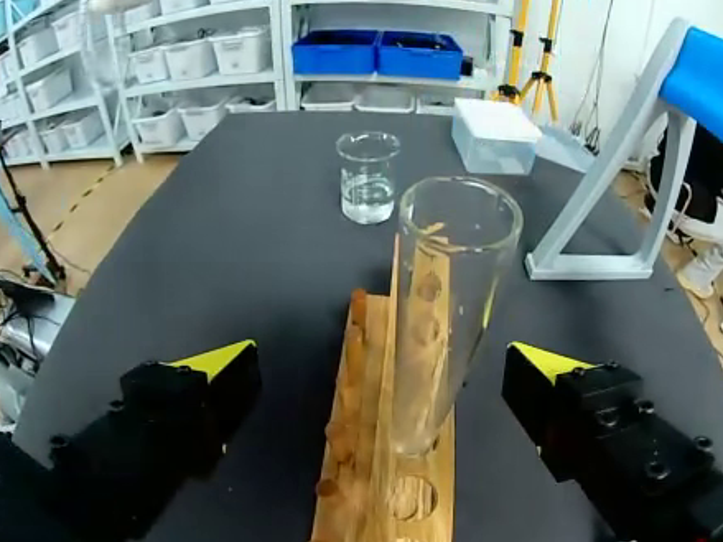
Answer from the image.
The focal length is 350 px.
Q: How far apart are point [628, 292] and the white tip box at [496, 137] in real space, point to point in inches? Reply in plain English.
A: Between point [628, 292] and the white tip box at [496, 137], the distance is 10.1 inches.
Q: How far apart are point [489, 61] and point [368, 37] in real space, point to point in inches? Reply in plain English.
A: Between point [489, 61] and point [368, 37], the distance is 30.6 inches.
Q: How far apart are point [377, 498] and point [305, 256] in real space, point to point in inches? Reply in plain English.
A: Between point [377, 498] and point [305, 256], the distance is 9.2 inches.
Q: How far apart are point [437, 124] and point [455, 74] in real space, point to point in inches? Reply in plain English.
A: Between point [437, 124] and point [455, 74], the distance is 45.7 inches.
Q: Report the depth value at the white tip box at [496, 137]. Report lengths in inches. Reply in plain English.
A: The range from the camera to the white tip box at [496, 137] is 15.9 inches.
